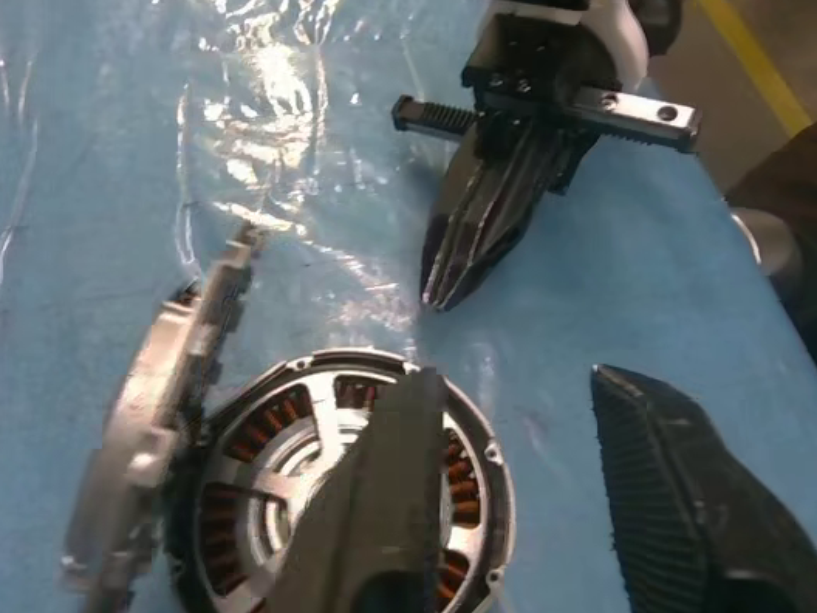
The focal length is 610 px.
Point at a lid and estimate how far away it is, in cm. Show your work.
Position in the image: (155, 417)
Edge pixels: (102, 438), (171, 463)
Span in pixels = √((171 − 102)² + (463 − 438)²) = 73 px
Actual span ≈ 1.2 cm
Depth = focal length × actual span ÷ span in pixels = 610 × 1.2 ÷ 73 = 10.0 cm
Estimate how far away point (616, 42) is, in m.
0.206
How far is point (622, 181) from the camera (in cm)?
29.0
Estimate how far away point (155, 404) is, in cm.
9.9
